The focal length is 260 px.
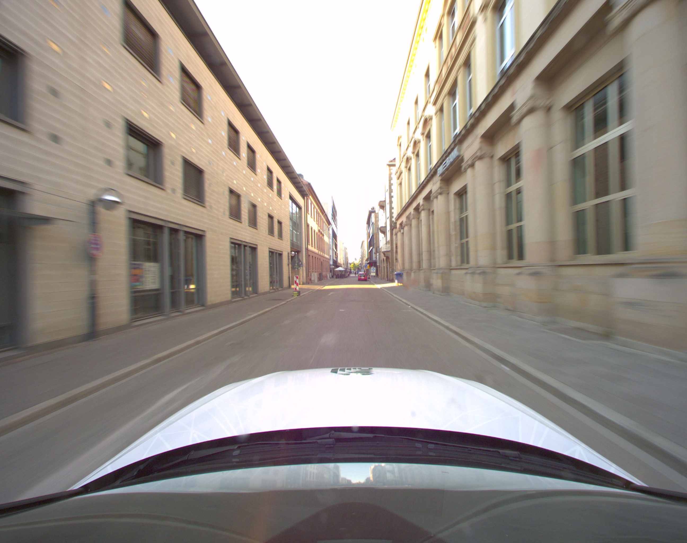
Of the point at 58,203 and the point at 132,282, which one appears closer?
the point at 58,203

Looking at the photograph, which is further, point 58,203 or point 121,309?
point 121,309

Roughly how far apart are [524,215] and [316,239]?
125 feet

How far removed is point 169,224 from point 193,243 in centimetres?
426

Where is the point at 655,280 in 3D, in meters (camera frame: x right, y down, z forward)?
(4.83, 0.16, 4.04)

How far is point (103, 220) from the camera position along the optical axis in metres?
6.60

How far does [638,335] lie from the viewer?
4.30 meters

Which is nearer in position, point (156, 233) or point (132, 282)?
point (132, 282)

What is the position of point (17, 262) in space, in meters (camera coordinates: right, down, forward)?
(-6.54, -0.14, 5.08)

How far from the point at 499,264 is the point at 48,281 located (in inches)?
489

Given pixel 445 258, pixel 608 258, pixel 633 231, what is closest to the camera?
pixel 633 231

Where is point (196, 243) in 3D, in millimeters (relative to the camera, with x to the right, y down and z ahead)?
(-7814, -1334, 13216)

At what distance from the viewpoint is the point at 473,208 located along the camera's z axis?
10.5 m

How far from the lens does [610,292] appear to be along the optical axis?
477cm

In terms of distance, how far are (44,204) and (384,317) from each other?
348 inches

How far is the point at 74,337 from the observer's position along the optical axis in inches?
232

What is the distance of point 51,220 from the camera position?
5.14m

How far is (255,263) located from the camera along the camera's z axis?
1707 centimetres

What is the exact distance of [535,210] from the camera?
6904 millimetres

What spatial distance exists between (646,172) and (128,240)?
11.6 m

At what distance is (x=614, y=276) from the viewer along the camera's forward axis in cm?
468

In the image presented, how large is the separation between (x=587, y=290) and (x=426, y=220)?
42.0 feet

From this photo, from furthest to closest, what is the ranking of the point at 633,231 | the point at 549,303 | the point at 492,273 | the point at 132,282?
the point at 492,273 > the point at 132,282 > the point at 549,303 > the point at 633,231
